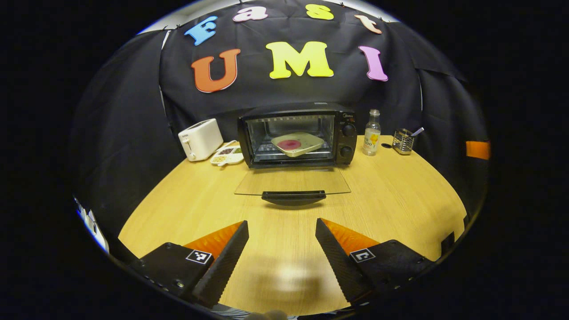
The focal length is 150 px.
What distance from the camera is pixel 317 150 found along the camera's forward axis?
0.42 meters

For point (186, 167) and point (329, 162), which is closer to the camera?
point (329, 162)

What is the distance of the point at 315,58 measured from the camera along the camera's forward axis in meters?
0.53

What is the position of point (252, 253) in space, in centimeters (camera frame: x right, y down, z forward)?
(-5.4, 18.2, 20.0)

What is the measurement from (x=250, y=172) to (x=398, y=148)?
58.4cm

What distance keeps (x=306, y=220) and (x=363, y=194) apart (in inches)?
6.32

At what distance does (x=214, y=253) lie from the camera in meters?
0.07

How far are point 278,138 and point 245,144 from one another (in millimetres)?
149

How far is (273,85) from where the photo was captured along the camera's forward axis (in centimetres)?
62.7

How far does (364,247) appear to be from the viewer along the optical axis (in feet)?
0.25

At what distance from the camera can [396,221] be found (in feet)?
0.68

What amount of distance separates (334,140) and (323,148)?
0.06 meters

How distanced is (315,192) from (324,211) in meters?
0.05

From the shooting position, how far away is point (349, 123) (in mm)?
328

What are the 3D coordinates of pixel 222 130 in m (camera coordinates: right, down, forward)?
(-0.341, -0.206, 0.733)

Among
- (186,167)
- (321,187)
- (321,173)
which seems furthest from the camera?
(186,167)

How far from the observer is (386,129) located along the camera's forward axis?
68.4cm

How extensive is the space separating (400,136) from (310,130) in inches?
15.43

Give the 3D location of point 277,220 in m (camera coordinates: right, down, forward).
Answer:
(-0.012, 0.133, 0.267)

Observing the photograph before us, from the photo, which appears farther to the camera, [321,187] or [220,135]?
[220,135]

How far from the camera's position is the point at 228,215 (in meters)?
0.29

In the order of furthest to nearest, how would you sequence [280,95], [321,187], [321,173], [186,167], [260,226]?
[280,95], [186,167], [321,173], [321,187], [260,226]

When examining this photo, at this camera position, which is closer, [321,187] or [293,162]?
[321,187]
